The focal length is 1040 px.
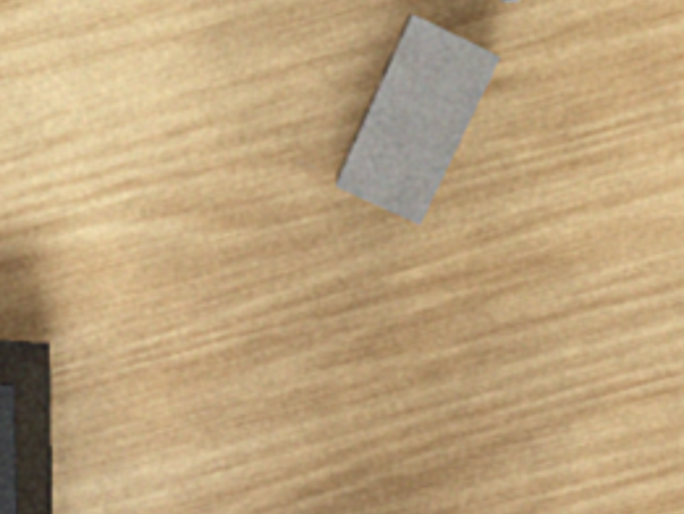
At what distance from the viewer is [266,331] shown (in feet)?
1.210

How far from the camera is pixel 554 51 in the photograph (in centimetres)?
34.9

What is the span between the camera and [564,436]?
0.378 metres

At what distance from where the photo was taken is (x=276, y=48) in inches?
13.71

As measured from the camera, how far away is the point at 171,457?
379 millimetres

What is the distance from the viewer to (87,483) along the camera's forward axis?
0.381 metres

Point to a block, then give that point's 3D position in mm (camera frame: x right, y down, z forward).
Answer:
[415,119], at (23, -42, 331)
